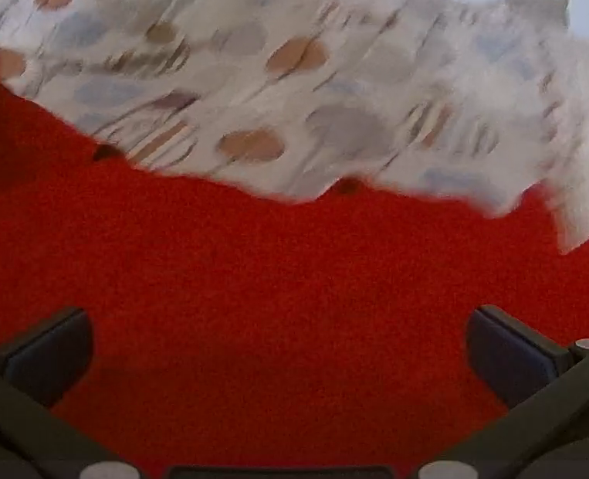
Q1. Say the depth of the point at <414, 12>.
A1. About 24.9 inches.

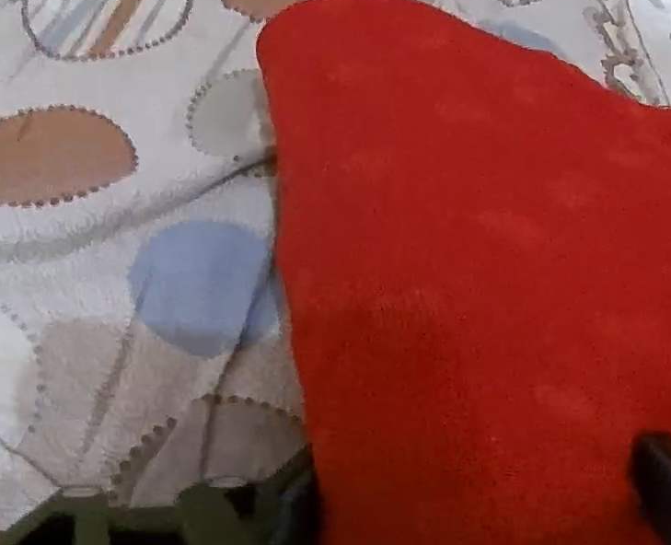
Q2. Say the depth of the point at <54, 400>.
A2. About 7.0 inches.

